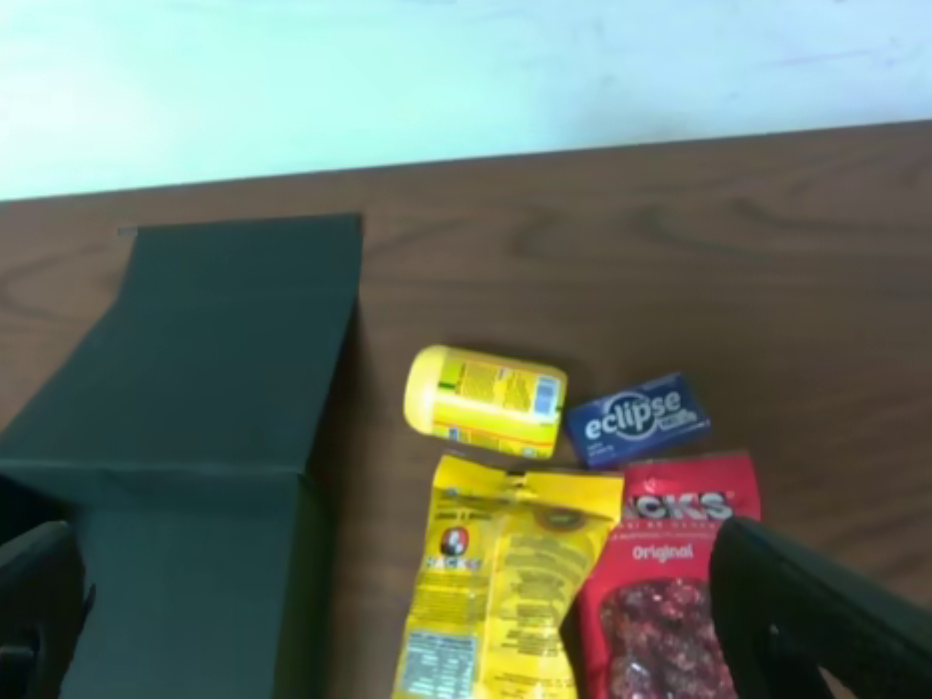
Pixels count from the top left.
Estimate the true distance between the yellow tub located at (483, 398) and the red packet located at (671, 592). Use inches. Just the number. 5.5
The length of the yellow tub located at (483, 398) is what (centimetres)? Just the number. 9.3
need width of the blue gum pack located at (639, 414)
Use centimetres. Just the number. 4.2
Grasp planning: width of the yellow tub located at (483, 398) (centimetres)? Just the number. 5.5
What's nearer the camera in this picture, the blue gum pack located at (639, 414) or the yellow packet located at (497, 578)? yellow packet
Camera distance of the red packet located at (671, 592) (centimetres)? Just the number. 33.6
